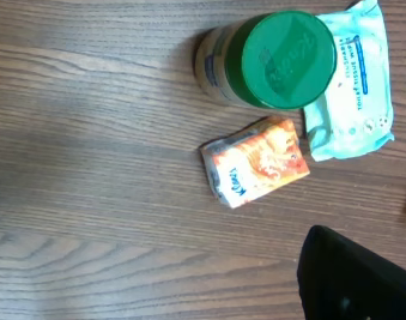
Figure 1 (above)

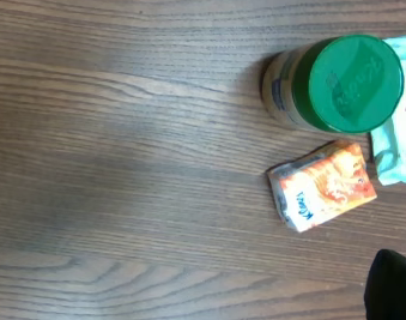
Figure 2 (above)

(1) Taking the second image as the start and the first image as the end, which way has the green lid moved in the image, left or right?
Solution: Left
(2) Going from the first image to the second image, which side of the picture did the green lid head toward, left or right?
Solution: Right
